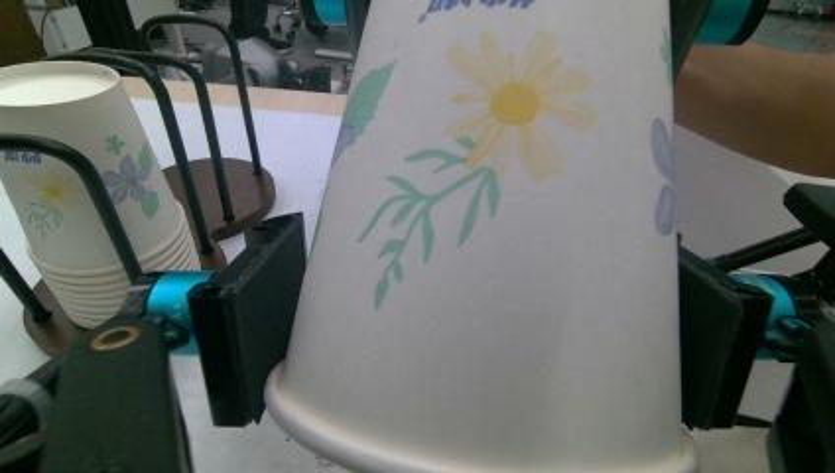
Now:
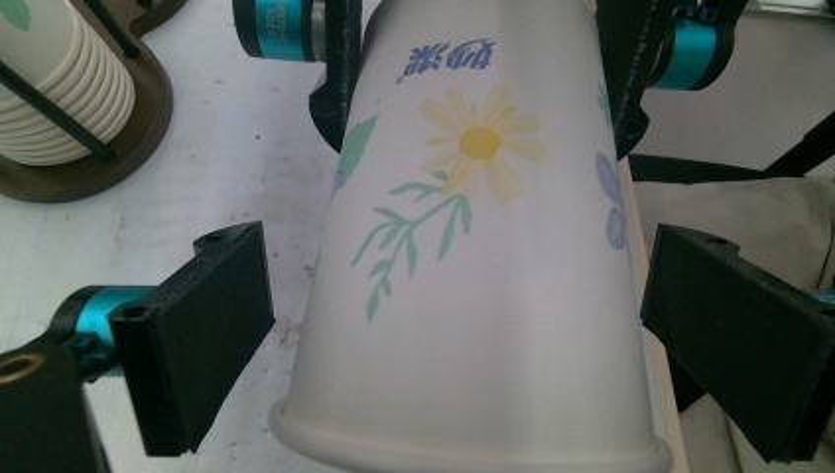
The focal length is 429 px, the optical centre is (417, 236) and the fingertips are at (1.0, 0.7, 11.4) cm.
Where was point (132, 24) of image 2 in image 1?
[215, 232]
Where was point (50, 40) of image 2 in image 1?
[160, 228]
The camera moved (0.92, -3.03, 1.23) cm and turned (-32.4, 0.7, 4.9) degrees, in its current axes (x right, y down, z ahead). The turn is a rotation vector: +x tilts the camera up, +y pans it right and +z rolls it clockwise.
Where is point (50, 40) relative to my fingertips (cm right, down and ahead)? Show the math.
Match in image 1: (160, 228)
Lens distortion: small
Corrected for the turn = (160, 228) rotated by (32.4, -0.7, -4.9) degrees = (94, -19)
Shift in y = -19 − 40 = -59 px
Pixels from centre = -19 − 236 = -255 px
Depth = (focal length × move down − pixels from centre × move ahead) ÷ shift = (429 × (-3.03) − (-255) × 1.23) ÷ (-59) = (-1299.87 − (-313.65)) ÷ (-59) = -986.22 ÷ (-59) = 16.7 cm
Right of the camera ≈ -14.5 cm
Down from the camera ≈ -7.7 cm
From the fingertips = (right, down, depth) − fingertips = (-14.5, -7.7, 16.7) − (1.0, 0.7, 11.4) = (-15.5, -8.4, 5.3) cm
Would the fingertips close on that exact spot? no
